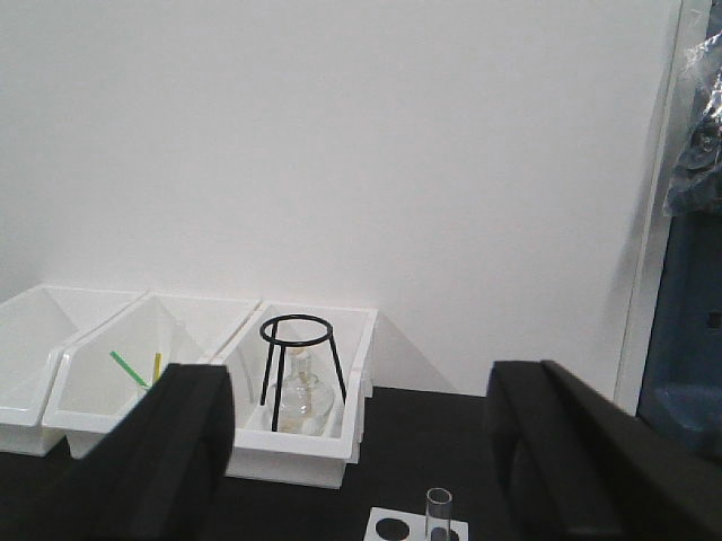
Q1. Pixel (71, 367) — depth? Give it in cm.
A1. 58.5

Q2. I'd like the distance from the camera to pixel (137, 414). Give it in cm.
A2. 8.8

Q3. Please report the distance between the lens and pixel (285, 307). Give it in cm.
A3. 74.3

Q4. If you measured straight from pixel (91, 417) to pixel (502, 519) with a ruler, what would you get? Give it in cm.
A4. 41.2

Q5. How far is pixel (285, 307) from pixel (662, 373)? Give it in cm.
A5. 47.5

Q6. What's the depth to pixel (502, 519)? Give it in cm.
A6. 53.5

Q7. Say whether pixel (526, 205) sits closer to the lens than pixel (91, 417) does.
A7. No

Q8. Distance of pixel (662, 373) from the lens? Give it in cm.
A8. 67.9

